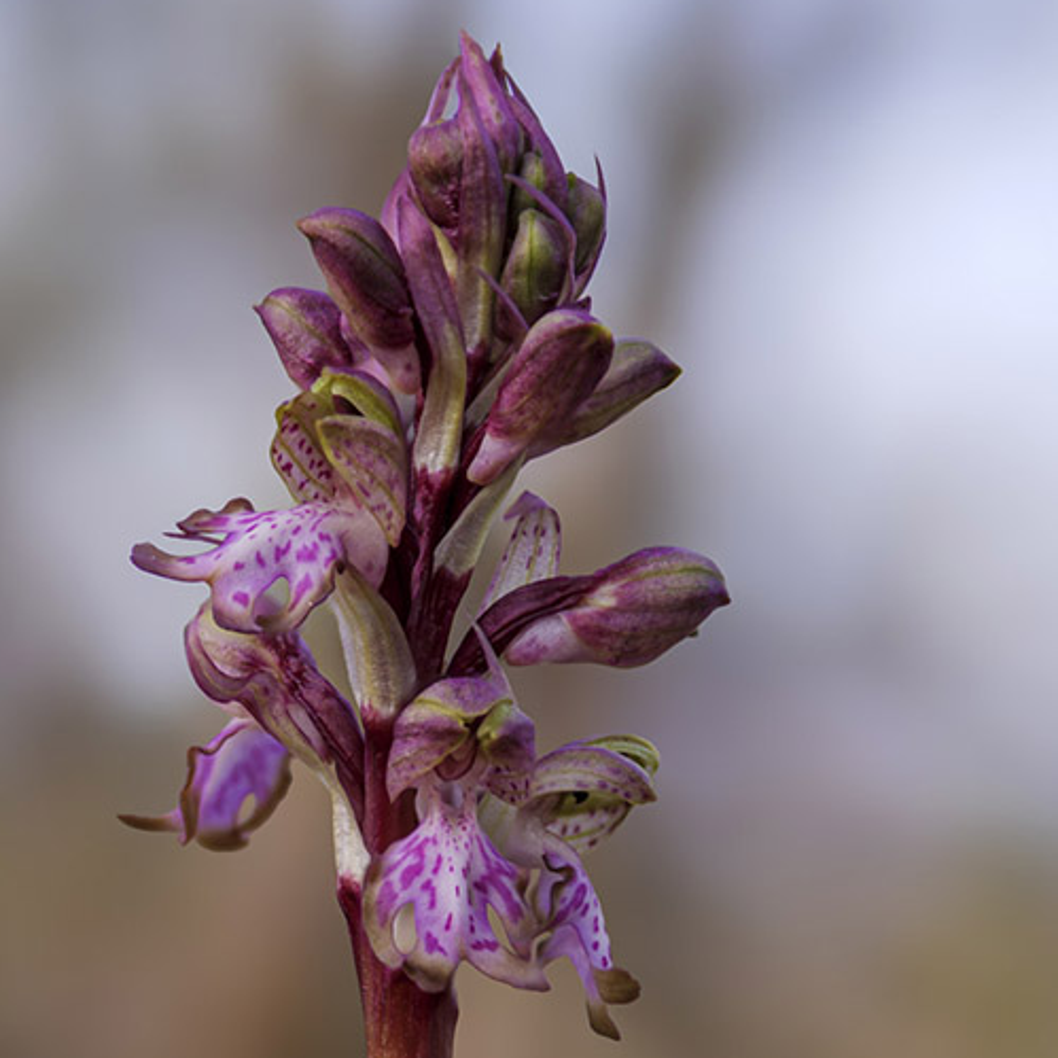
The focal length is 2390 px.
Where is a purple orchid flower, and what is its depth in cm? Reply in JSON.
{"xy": [406, 545], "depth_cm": 22.2}
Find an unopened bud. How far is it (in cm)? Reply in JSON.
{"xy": [609, 611], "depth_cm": 21.9}
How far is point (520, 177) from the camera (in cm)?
21.9
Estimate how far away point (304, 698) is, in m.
0.22
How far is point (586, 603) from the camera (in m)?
0.22
